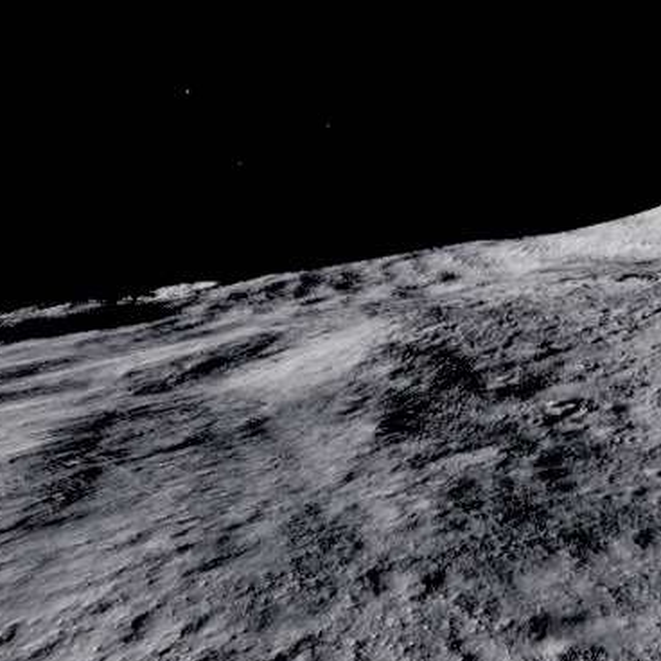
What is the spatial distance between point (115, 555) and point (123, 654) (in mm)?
3911

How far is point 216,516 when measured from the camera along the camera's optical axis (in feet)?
45.2

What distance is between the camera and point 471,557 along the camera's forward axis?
10.9 metres

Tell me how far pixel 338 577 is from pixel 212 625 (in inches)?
98.7

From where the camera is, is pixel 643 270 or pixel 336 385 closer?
pixel 336 385

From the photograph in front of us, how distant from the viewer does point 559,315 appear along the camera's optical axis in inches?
1609

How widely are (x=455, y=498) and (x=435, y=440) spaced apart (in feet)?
18.3

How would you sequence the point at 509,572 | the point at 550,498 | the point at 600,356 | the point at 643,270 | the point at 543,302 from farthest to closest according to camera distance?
the point at 643,270
the point at 543,302
the point at 600,356
the point at 550,498
the point at 509,572

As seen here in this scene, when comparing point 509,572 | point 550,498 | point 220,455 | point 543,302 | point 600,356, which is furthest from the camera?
point 543,302

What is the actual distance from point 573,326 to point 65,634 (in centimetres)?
3385

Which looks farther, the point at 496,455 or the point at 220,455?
the point at 220,455

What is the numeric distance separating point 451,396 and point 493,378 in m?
3.09

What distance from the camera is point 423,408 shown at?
24.2 m

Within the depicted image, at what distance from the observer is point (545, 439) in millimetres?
19162

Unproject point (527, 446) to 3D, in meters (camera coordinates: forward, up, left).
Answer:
(18.57, -3.63, -5.83)

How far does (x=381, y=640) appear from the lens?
8.33 meters

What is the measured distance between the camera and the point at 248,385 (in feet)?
112

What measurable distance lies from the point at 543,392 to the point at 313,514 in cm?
1428

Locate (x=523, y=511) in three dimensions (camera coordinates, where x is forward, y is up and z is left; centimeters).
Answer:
(1317, -399, -407)

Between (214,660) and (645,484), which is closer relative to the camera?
(214,660)

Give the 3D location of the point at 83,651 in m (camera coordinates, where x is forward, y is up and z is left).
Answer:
(8.28, -4.99, 3.83)

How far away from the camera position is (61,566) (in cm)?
1138

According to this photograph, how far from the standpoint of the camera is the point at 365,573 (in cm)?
1043
